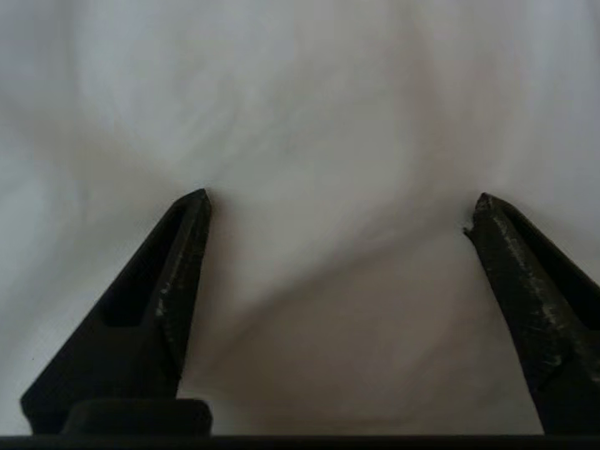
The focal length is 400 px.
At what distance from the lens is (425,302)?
0.147 meters

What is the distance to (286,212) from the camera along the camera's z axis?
0.152 meters

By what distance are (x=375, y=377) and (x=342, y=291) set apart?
3.4 cm

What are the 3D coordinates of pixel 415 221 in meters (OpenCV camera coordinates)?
(0.043, -0.001, 0.148)

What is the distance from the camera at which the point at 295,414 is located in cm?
14.9

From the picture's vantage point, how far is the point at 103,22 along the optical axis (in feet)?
0.524

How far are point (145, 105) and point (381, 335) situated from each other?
0.126m

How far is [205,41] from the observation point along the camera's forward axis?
0.523 ft

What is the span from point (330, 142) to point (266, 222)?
0.039 m

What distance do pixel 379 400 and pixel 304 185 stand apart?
0.279 ft

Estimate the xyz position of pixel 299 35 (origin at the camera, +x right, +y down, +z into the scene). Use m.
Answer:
(0.000, -0.074, 0.157)

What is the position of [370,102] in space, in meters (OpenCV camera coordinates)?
(0.027, -0.047, 0.153)

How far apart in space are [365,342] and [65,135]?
138mm

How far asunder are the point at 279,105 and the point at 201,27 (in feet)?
0.147

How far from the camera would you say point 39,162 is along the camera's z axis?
0.510 feet

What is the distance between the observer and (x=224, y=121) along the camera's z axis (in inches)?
6.10

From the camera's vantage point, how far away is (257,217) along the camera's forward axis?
15.2 cm

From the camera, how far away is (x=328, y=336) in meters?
0.148
